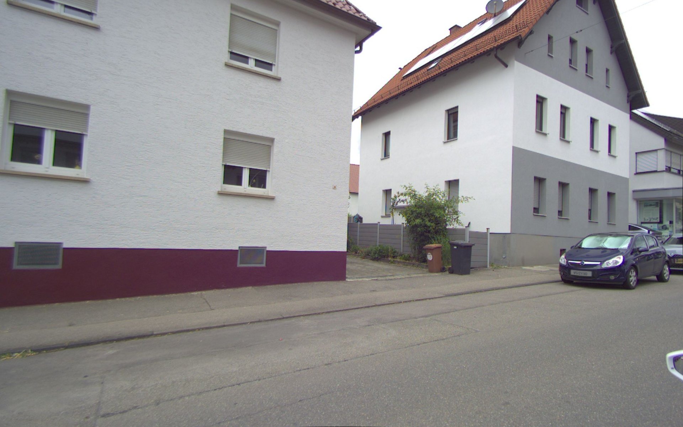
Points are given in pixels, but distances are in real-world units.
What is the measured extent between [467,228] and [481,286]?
3775mm

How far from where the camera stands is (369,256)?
1572 centimetres

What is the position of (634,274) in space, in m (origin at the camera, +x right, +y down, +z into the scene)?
(7.80, 1.50, 9.42)

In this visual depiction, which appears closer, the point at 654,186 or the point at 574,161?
the point at 574,161

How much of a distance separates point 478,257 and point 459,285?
4.16 metres

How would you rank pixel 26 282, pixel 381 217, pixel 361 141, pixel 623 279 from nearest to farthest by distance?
pixel 26 282
pixel 623 279
pixel 381 217
pixel 361 141

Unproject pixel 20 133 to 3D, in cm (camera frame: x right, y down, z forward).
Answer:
(-907, -222, 981)

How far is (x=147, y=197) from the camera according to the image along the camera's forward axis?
7284mm

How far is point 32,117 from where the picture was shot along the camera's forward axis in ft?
21.2

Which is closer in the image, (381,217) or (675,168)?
(381,217)

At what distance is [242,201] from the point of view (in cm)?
830

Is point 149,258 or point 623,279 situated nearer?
point 149,258

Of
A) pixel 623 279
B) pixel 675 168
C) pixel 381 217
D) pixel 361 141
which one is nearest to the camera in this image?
pixel 623 279

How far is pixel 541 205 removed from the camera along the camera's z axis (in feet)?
47.9

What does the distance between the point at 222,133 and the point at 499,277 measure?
8.52 meters

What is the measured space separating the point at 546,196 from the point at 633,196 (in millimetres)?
14476

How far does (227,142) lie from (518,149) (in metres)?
11.1

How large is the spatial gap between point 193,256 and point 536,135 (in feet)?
44.9

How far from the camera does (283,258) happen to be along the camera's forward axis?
28.9 feet

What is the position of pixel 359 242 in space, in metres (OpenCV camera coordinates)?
(0.74, 1.21, 17.04)

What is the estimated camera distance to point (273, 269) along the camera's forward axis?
28.5 feet

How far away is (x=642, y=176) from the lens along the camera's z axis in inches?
919

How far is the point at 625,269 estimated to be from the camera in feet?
30.0
